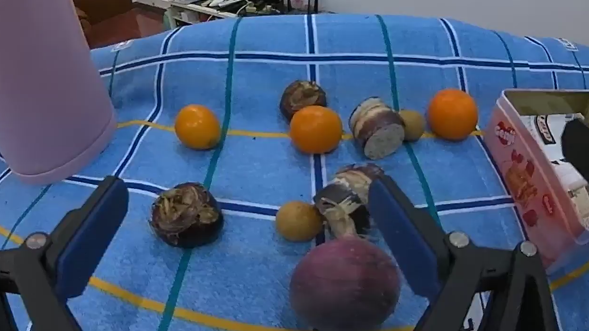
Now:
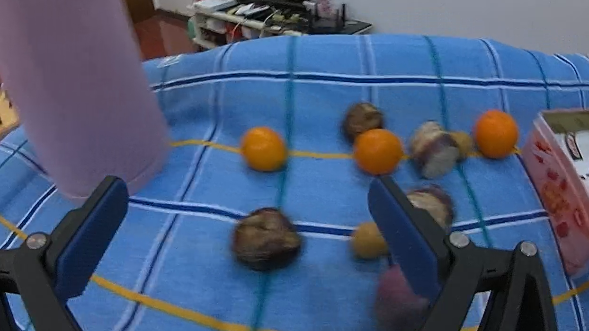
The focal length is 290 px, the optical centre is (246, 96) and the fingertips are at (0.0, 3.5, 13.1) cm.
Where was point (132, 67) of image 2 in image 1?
[81, 53]
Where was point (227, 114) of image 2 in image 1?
[168, 94]
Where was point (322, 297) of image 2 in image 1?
[242, 278]
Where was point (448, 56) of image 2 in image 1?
[400, 35]
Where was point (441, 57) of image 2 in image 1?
[392, 35]
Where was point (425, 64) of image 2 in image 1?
[374, 42]
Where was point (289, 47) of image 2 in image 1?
[233, 28]
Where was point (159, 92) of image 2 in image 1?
[109, 76]
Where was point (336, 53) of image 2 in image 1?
[281, 32]
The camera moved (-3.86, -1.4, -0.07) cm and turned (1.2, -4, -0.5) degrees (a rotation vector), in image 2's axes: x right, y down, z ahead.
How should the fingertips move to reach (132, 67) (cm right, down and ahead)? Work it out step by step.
Match in image 1: (81, 53)
Lens distortion: too large to triangulate
Estimated depth ≈ 23.2 cm
Right of the camera ≈ -9.7 cm
Down from the camera ≈ -2.4 cm
From the fingertips = (right, down, depth) − fingertips = (-9.7, -2.4, 23.2) − (0.0, 3.5, 13.1) = (-9.7, -5.9, 10.1) cm
Would the fingertips close on that exact spot? no
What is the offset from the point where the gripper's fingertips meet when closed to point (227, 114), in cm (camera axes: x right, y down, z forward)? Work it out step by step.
Match in image 1: (168, 94)
Lens distortion: small
Without the rotation = (168, 94) rotated by (-1.2, 4, 0.5) degrees = (189, 99)
Disparity in x = 189 − 227 = -38 px
Pixels from centre = 189 − 246 = -57 px
Depth = (focal length × move right − pixels from centre × move ahead) / disparity = (290 × (-3.86) − (-57) × (-0.07)) / (-38) = (-1119.4 − 3.99) / (-38) = -1123.39 / (-38) = 29.6 cm
Right of the camera = (x − centre x) × depth / focal length = (227 − 246) × 29.6 / 290 = -1.9 cm
Down from the camera = (y − centre y) × depth / focal length = (114 − 96) × 29.6 / 290 = 1.8 cm
From the fingertips = (right, down, depth) − fingertips = (-1.9, 1.8, 29.6) − (0.0, 3.5, 13.1) = (-1.9, -1.7, 16.5) cm
Would the fingertips close on that exact spot? no
